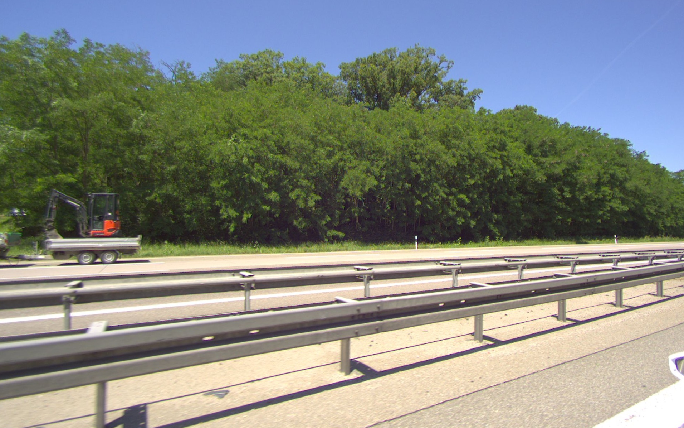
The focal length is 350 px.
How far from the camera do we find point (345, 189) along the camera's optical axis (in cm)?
3213

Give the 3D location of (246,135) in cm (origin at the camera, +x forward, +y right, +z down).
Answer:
(2719, -738, -579)

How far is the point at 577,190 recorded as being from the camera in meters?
43.0

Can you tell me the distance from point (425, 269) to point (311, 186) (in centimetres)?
2294

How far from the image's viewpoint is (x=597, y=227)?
178 ft

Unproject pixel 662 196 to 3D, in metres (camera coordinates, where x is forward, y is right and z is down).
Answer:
(64.45, 58.97, -3.12)

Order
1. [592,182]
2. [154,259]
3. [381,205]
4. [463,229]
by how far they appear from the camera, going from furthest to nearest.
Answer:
[592,182]
[463,229]
[381,205]
[154,259]

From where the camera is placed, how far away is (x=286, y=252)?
69.2ft

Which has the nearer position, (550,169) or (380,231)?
(380,231)

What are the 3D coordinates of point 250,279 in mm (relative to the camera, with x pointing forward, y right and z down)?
(4916, -1270, 881)

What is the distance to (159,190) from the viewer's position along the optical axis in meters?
23.9

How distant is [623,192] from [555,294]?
66171 millimetres

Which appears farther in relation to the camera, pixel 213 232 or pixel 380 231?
pixel 380 231

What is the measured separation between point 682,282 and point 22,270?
63.7 feet

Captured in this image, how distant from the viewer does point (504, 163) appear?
38.3m

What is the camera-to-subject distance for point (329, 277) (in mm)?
5951

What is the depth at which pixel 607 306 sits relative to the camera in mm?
6275

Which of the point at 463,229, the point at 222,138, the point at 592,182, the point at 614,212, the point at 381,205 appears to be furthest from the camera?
the point at 614,212

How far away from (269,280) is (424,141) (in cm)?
3053

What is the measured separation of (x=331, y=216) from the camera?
3218cm

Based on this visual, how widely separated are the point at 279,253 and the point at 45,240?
10.4m

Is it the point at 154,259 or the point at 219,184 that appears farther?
the point at 219,184

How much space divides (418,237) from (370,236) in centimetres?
601
